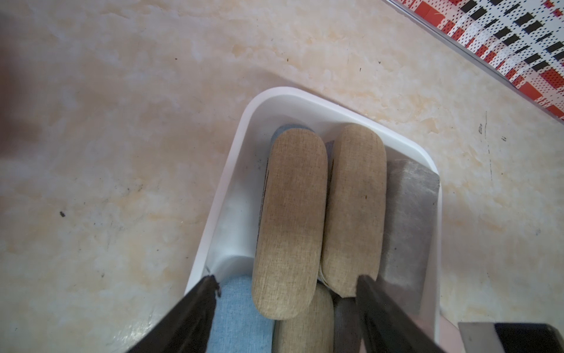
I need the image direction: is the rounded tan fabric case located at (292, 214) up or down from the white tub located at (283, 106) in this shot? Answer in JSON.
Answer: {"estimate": "down"}
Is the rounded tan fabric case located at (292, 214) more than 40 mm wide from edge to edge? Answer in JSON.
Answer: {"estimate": true}
